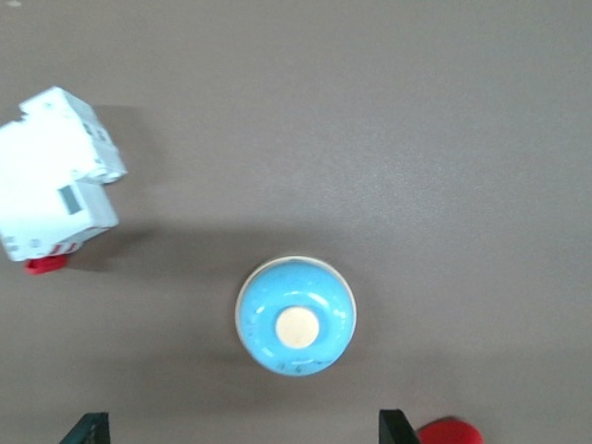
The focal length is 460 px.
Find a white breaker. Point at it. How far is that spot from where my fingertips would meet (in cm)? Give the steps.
Where the fingertips would meet: pixel (244, 419), depth ≈ 16.4 cm
White breaker: pixel (24, 190), depth ≈ 21.8 cm
Forward = object depth - fingertip depth = 21.8 - 16.4 = 5.4 cm
Right of the fingertips ≈ -10.9 cm
Down from the fingertips ≈ -9.0 cm
Distance = √(forward² + right² + down²) = √(5.4² + (-10.9)² + (-9.0)²) = 15.1 cm
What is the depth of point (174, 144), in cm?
24.9
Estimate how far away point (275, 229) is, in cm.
25.1
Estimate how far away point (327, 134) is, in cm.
24.7
